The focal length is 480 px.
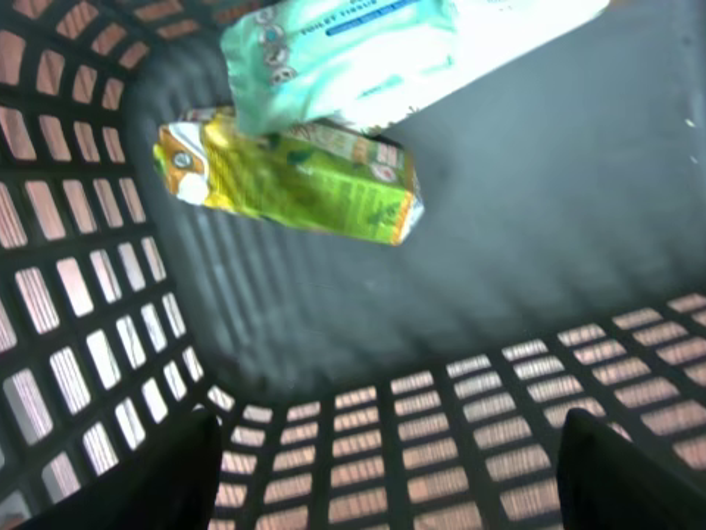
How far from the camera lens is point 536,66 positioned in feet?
0.931

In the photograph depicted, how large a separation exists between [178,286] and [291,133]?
12.7 centimetres

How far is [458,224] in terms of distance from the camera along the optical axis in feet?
0.990

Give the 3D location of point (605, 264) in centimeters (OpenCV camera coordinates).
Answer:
(16.5, 0.0, 30.1)

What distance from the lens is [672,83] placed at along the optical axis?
284 millimetres

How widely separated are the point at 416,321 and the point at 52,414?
20.1 centimetres

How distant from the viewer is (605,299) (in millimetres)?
302

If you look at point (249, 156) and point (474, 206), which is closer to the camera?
point (249, 156)

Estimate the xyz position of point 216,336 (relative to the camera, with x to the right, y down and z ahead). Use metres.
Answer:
(-0.088, 0.046, 0.317)

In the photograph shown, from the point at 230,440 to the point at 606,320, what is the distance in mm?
240

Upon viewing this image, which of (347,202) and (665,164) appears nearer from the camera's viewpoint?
(347,202)

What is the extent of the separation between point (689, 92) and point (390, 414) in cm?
27.1

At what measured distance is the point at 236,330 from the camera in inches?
12.52

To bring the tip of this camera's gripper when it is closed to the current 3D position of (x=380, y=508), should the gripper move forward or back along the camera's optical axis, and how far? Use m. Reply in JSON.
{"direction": "forward", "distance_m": 0.111}

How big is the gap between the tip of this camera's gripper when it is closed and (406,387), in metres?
0.202

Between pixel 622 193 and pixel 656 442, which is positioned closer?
pixel 656 442

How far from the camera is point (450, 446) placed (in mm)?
230

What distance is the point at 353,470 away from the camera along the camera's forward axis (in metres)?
0.235

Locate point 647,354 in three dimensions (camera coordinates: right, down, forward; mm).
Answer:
(160, 48, 248)

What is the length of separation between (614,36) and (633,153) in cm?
7.2

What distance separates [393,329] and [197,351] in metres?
0.125

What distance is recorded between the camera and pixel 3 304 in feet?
0.599

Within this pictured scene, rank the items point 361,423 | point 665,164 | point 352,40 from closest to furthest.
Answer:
point 352,40 < point 361,423 < point 665,164

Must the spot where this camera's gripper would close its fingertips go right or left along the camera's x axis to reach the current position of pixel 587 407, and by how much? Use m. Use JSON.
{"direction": "right", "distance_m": 0.109}

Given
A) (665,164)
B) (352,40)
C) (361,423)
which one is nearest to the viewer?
(352,40)

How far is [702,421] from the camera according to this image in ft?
0.631

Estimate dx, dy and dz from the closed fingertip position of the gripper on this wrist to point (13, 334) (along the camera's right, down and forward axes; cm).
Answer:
(-13.1, -0.8, 8.9)
